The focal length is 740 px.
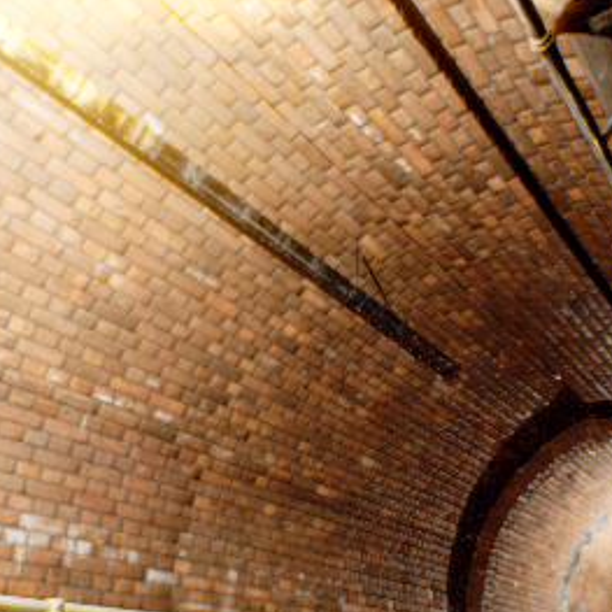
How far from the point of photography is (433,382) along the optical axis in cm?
653

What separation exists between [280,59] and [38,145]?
1.26 m

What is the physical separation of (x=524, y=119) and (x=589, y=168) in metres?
0.56

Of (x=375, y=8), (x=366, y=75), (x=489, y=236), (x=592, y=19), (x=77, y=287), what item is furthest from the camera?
(x=489, y=236)

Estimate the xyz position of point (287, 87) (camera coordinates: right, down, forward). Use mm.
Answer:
(-75, -1034, 3964)

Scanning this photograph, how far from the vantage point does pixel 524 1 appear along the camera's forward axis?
2.07m

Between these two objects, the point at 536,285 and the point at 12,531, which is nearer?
the point at 12,531

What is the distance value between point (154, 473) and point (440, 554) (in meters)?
3.97

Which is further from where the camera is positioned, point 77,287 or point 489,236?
point 489,236

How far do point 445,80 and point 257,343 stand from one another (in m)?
2.18

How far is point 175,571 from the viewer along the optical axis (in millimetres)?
4832

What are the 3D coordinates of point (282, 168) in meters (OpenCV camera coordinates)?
(-0.12, -0.74, 4.54)

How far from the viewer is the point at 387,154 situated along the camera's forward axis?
4359 millimetres

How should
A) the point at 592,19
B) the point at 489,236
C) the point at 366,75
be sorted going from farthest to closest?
the point at 489,236 > the point at 366,75 > the point at 592,19

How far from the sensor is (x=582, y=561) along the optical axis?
1050 cm

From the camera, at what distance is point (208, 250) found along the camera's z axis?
15.5 ft

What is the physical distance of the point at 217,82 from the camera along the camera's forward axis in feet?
13.3

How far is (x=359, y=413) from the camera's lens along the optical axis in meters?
6.20

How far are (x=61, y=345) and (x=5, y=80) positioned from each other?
1392 mm

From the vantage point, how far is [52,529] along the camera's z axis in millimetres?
4223

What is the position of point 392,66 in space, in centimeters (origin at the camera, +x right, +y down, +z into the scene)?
(43, -111, 384)

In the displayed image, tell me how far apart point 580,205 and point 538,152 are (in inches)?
24.4
